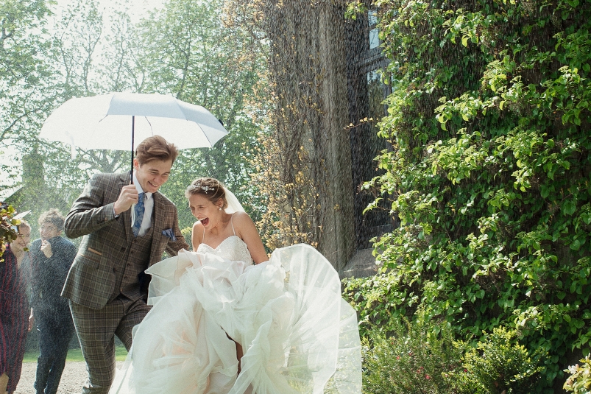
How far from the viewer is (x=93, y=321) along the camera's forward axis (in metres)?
4.15

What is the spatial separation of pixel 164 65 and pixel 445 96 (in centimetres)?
2122

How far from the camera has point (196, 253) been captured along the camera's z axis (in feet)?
14.0

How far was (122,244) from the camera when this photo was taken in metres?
4.26

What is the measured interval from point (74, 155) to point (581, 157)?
73.4 feet

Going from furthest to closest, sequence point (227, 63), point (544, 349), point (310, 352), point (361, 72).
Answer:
point (227, 63) → point (361, 72) → point (544, 349) → point (310, 352)

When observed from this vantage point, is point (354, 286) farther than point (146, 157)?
Yes

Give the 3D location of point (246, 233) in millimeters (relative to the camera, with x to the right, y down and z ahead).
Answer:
(-297, 225, 4265)

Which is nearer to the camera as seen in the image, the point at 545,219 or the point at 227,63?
the point at 545,219

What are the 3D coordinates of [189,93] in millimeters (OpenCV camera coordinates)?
(-3871, -3821, 25867)

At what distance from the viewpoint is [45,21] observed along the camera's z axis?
25.8 meters

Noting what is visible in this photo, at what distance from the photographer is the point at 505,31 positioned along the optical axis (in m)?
6.11

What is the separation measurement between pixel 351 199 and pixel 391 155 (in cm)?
160

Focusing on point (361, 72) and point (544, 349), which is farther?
point (361, 72)

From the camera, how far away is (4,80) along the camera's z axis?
2408 centimetres

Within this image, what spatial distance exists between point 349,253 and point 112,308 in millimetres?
4634

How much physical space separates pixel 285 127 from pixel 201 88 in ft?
56.1

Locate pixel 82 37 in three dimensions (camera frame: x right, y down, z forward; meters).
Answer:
(-7.94, -5.95, 26.60)

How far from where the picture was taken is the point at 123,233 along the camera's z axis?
4.26 m

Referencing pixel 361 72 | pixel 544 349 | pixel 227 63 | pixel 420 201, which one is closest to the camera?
pixel 544 349

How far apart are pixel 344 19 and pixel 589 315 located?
199 inches

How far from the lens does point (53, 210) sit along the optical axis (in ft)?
23.1

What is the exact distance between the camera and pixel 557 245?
19.2 ft
